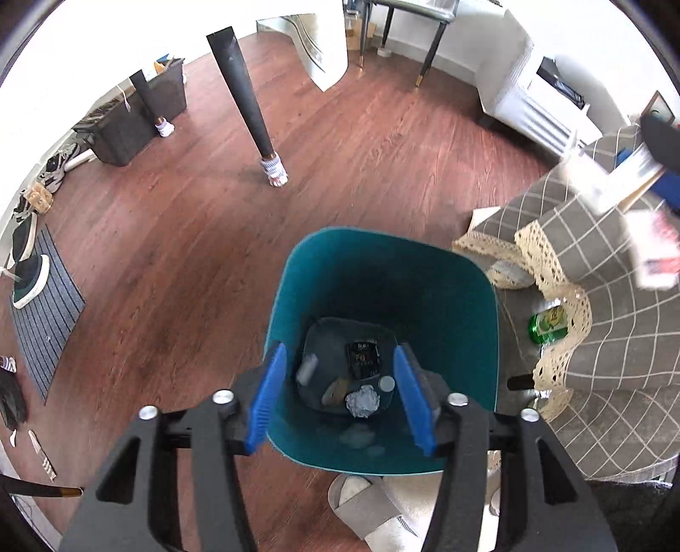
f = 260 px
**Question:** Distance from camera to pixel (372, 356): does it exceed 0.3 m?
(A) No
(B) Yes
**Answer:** B

